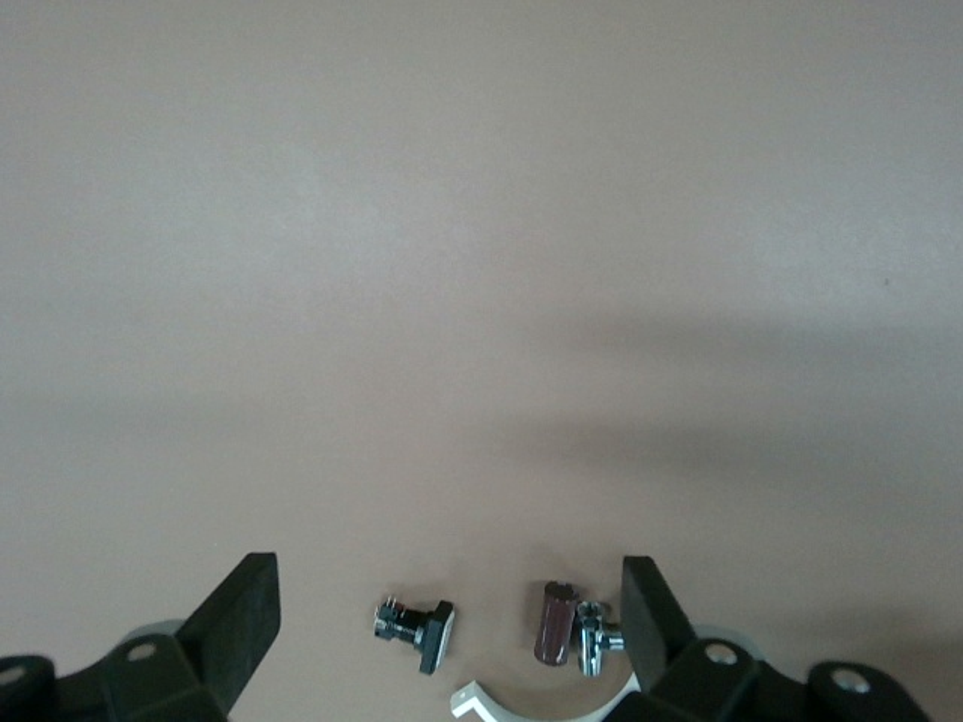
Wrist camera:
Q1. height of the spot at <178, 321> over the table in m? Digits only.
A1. 0.000

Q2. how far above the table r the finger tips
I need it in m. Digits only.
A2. 0.311

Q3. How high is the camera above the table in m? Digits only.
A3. 0.463

